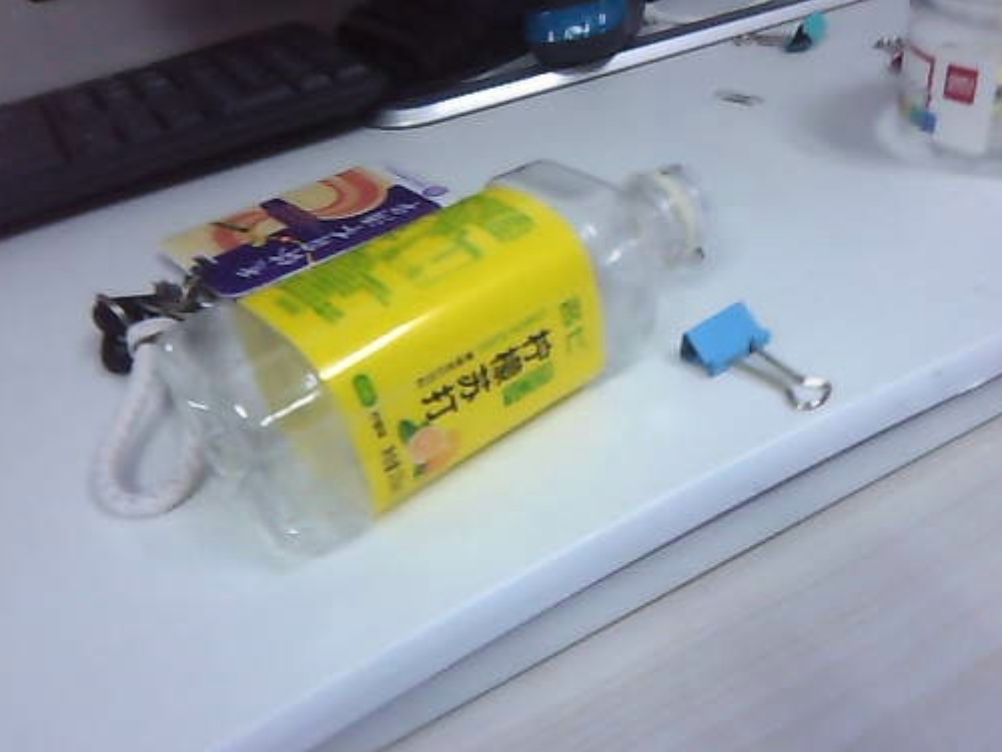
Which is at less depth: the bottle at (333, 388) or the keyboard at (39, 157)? bottle
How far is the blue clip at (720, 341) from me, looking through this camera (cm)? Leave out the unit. 28.5
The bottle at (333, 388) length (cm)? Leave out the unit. 16.9
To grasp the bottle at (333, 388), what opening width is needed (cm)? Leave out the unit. 6.1
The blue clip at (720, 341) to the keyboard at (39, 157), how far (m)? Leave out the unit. 0.332
